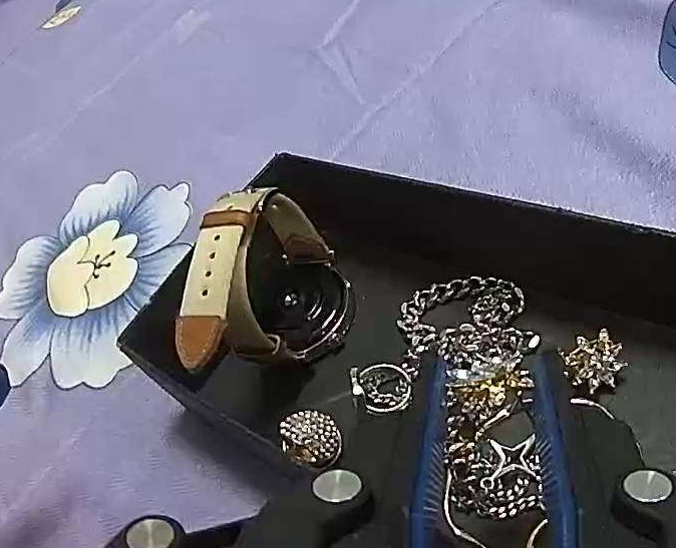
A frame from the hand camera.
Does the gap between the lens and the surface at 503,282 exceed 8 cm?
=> Yes
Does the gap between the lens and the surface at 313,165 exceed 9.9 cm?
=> Yes
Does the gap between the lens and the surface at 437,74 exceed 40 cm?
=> No
